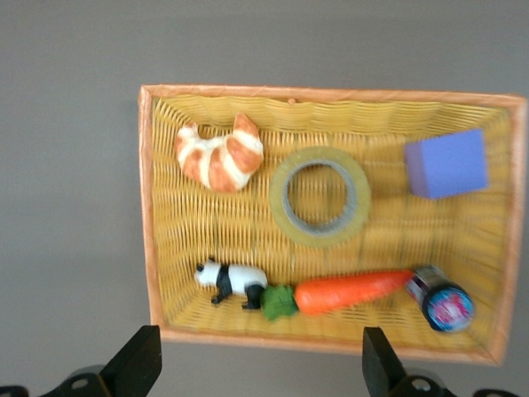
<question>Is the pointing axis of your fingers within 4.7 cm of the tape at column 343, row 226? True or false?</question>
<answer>false</answer>
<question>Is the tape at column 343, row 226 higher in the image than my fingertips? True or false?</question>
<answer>true</answer>
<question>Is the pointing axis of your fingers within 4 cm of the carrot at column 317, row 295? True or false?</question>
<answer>false</answer>
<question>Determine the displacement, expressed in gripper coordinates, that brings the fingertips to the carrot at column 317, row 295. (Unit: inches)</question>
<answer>right 2.0 in, down 2.1 in and forward 9.6 in</answer>
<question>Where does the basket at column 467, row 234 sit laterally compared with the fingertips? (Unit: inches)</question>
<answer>right 8.8 in</answer>
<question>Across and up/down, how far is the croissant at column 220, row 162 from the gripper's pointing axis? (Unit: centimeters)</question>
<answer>left 5.9 cm and up 10.3 cm</answer>
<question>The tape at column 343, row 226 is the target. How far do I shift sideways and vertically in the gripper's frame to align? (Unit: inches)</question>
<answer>right 3.0 in and up 1.3 in</answer>
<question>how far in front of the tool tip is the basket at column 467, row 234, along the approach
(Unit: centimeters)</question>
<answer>about 23.8 cm</answer>
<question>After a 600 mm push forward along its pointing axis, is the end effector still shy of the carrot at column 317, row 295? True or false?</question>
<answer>false</answer>
